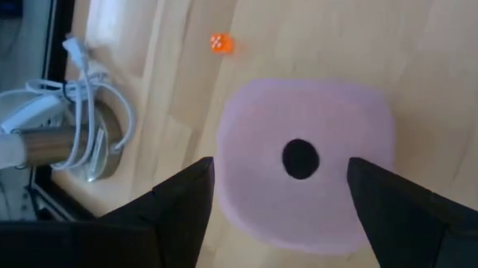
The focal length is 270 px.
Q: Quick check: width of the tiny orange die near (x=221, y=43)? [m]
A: 0.019 metres
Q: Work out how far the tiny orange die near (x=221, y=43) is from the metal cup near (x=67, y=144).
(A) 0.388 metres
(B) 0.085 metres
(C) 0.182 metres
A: (C)
